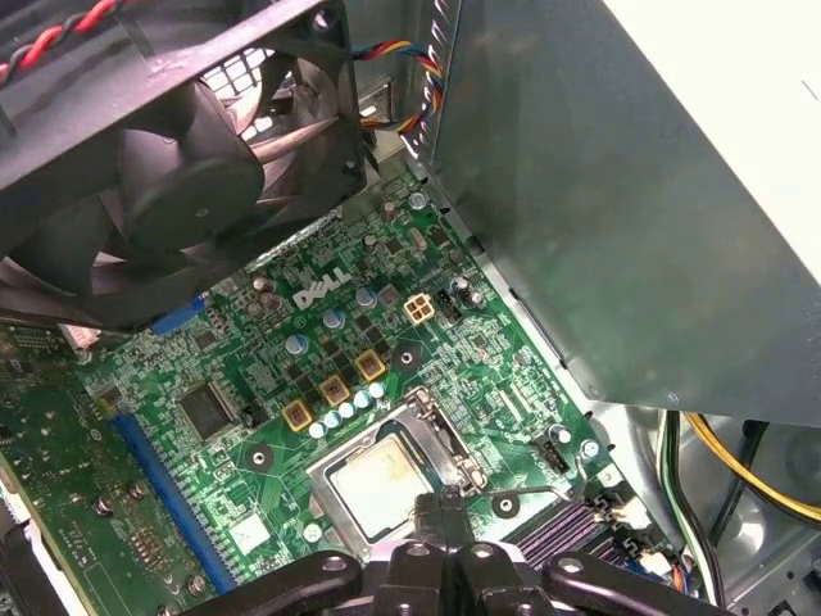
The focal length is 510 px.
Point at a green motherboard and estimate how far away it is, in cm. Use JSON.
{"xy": [357, 372], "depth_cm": 21.9}
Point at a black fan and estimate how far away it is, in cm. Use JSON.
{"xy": [137, 198], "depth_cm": 11.1}
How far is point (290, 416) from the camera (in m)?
0.209
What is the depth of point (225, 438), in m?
0.213
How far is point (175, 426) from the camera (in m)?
0.213
